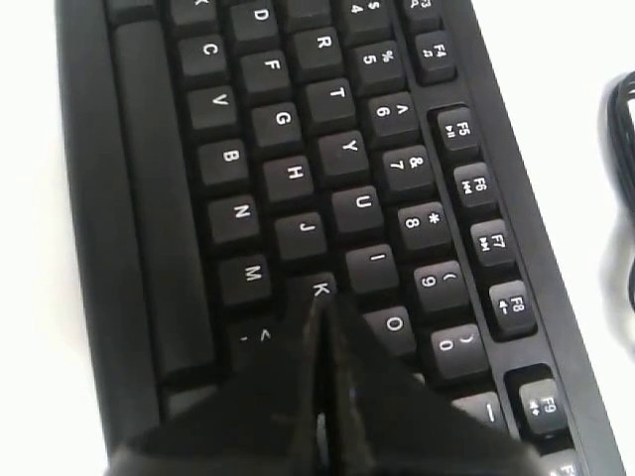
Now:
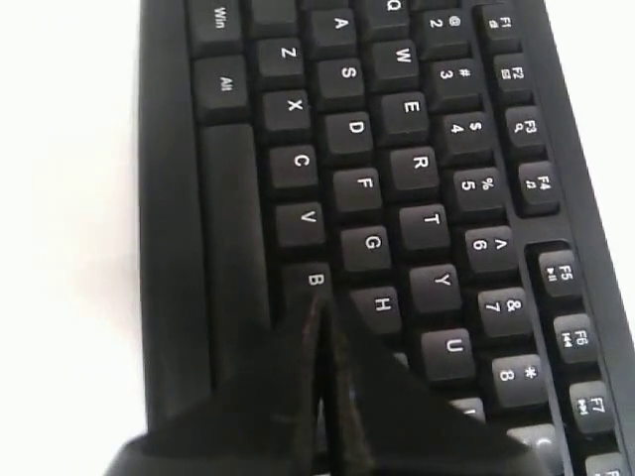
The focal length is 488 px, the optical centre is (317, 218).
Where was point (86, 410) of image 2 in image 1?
[27, 299]
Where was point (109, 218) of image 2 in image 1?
[35, 125]
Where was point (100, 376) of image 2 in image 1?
[38, 268]
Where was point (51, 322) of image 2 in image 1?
out of view
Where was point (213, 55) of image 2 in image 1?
out of view
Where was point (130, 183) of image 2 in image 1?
[53, 92]
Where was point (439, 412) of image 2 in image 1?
on the gripper
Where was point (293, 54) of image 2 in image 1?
out of view
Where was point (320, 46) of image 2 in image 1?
out of view
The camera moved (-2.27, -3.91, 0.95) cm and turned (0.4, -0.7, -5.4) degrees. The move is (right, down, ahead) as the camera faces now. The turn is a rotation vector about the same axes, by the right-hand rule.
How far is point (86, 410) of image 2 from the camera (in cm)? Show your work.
Match in image 1: (27, 299)
Lens distortion: small
Without the rotation = (27, 299) rotated by (-0.4, 0.7, 5.4) degrees = (28, 275)
Parallax in y = 275 - 410 = -135 px
Pixels from centre = 275 - 218 = 57 px
Depth = (focal length * move down - pixels from centre * move ahead) / parallax = (488 * (-3.91) - 57 * 0.95) / (-135) = (-1908.08 - 54.15) / (-135) = -1962.23 / (-135) = 14.5 cm
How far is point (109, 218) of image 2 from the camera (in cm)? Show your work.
Match in image 1: (35, 125)
Lens distortion: small
Without the rotation = (35, 125) rotated by (-0.4, 0.7, 5.4) degrees = (53, 104)
Parallax in y = 104 - 218 = -114 px
Pixels from centre = 104 - 218 = -114 px
Depth = (focal length * move down - pixels from centre * move ahead) / parallax = (488 * (-3.91) - (-114) * 0.95) / (-114) = (-1908.08 - (-108.3)) / (-114) = -1799.78 / (-114) = 15.8 cm
